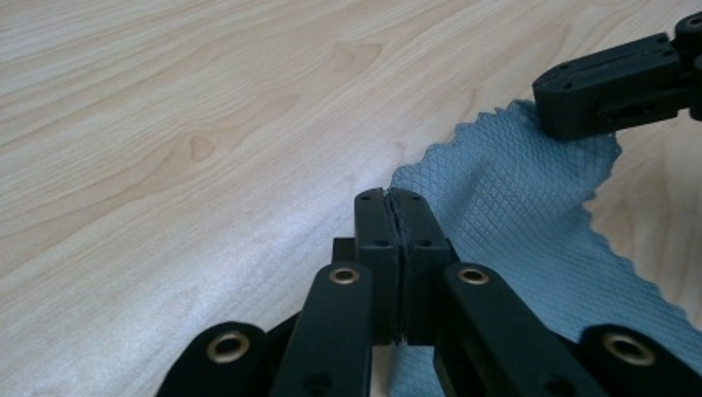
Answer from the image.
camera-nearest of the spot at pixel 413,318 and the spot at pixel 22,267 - The spot at pixel 413,318
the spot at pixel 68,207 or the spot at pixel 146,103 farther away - The spot at pixel 146,103
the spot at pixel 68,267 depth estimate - 5 inches
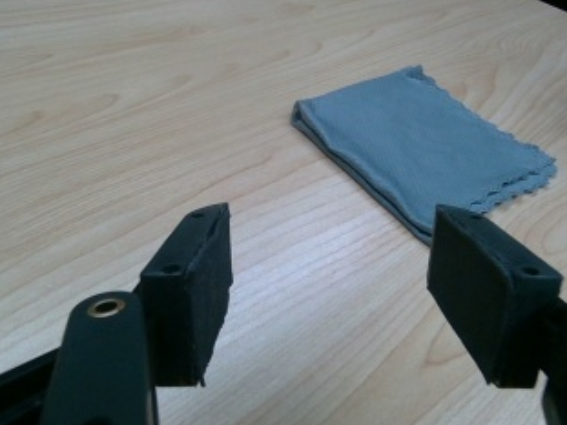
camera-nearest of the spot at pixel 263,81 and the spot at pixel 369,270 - The spot at pixel 369,270
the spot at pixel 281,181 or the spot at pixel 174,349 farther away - The spot at pixel 281,181
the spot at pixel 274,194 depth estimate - 8 inches
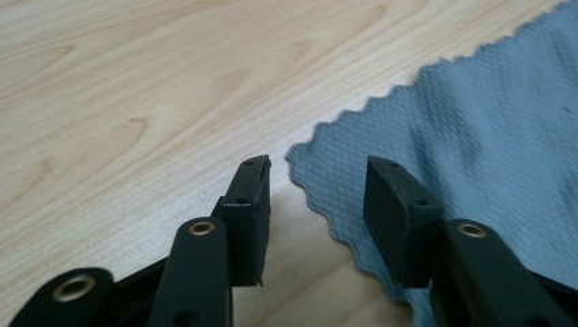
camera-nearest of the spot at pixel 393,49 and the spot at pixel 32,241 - The spot at pixel 32,241
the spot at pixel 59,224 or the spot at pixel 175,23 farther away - The spot at pixel 175,23
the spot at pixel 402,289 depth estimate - 4 inches
